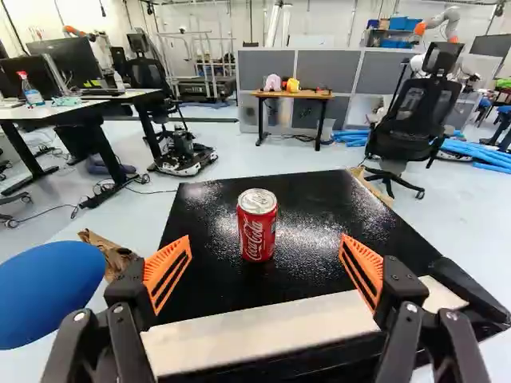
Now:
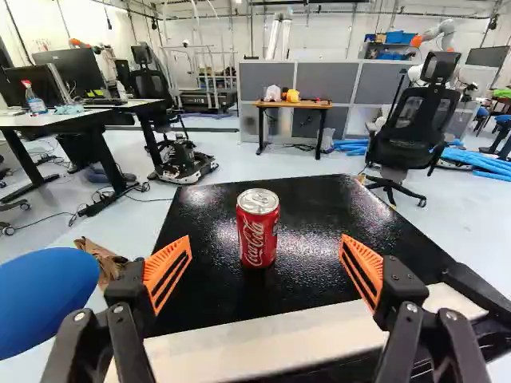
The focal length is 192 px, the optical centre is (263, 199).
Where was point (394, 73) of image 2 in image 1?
[397, 62]
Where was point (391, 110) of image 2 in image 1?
[392, 101]
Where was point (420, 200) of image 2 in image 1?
[418, 192]
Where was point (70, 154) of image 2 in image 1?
[69, 146]
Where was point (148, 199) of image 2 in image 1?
[149, 191]
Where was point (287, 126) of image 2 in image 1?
[286, 116]
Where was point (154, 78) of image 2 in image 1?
[151, 67]
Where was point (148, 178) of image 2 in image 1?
[148, 170]
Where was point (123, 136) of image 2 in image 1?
[121, 126]
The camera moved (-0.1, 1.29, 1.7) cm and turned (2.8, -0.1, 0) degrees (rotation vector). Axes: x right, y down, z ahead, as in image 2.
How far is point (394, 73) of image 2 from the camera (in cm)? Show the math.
In image 1: (397, 62)
Lens distortion: small
With the camera's turn undone = (397, 62) rotated by (-2.8, 0.1, 0) degrees = (393, 76)
Disparity in y = 76 - 73 = 3 px, too small to triangulate
Estimated depth: about 252.6 cm
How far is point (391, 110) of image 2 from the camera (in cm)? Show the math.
In image 1: (392, 101)
Lens distortion: small
With the camera's turn undone = (392, 101) rotated by (-2.8, 0.1, 0) degrees = (389, 112)
Disparity in x = 389 - 391 = -2 px, too small to triangulate
Estimated depth: about 200.8 cm
